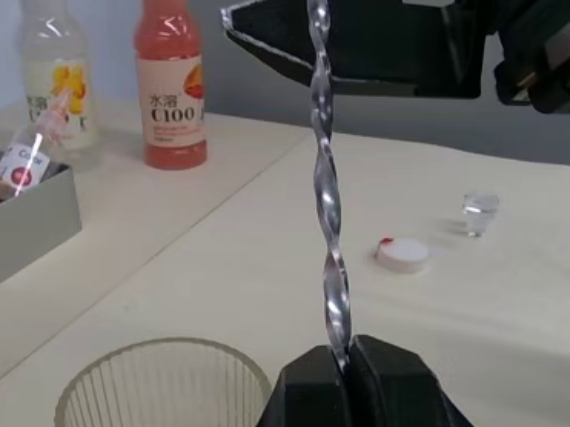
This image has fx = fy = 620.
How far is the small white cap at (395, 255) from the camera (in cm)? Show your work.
True size: about 3.9 cm
Endpoints: (375, 255), (429, 255)
Apparent size = 429 - 375 = 54 px
Distance from the camera = focal length * true size / apparent size = 620 * 3.9 / 54 = 44.8 cm
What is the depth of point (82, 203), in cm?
54.7
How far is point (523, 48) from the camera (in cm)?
16.1
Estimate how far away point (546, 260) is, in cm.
47.1
